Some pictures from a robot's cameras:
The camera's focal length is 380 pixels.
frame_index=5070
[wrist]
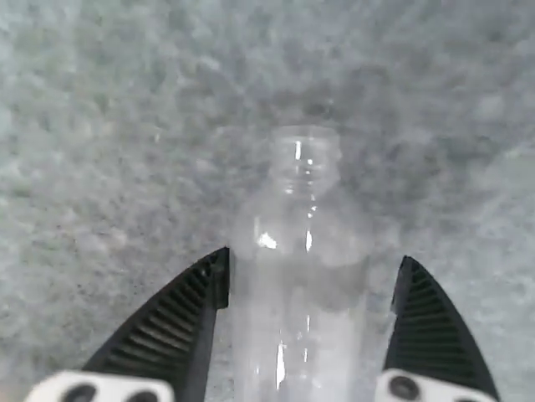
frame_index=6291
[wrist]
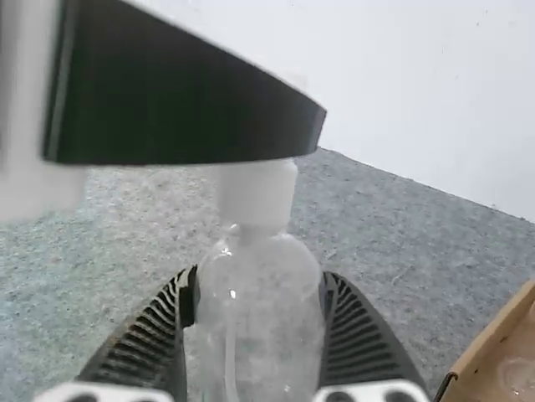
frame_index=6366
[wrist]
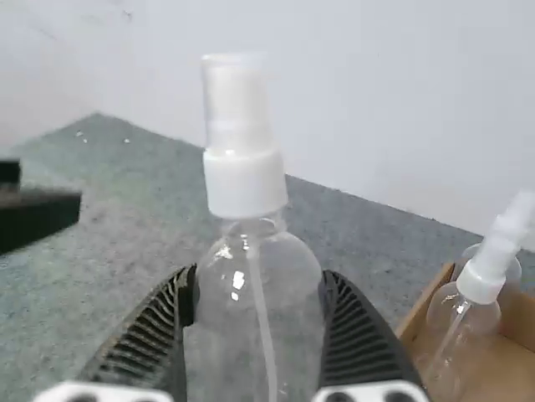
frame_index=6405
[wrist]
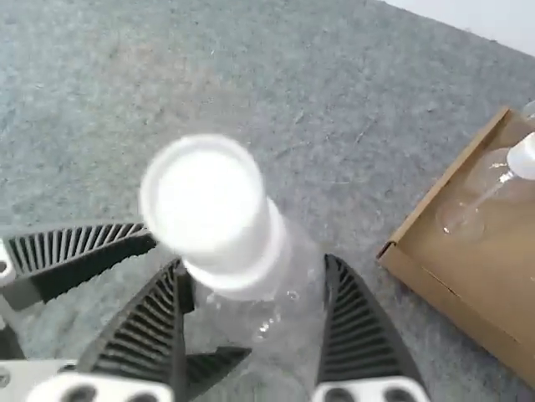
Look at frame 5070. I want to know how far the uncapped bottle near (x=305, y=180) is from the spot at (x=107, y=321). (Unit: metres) 0.097 m
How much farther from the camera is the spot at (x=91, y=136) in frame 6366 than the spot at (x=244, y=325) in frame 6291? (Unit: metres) 0.588 m
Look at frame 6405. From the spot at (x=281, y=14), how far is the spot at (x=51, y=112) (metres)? 0.298 m
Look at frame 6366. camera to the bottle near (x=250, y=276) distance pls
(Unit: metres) 0.114 m
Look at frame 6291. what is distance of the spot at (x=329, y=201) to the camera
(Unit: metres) 0.465 m
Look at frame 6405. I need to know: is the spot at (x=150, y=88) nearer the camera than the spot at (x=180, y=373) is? No
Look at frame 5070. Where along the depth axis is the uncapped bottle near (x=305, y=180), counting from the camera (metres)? 0.117 m
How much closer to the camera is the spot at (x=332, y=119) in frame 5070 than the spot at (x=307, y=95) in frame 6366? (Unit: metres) 0.447 m
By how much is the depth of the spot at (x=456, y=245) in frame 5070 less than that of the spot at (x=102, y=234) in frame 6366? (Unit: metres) 0.359 m
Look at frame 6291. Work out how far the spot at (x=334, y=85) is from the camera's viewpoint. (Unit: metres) 0.504 m
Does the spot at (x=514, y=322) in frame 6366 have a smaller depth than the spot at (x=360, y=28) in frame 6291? Yes
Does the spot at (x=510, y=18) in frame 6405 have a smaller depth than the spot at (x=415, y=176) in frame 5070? No
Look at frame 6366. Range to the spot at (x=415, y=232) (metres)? 0.527 m
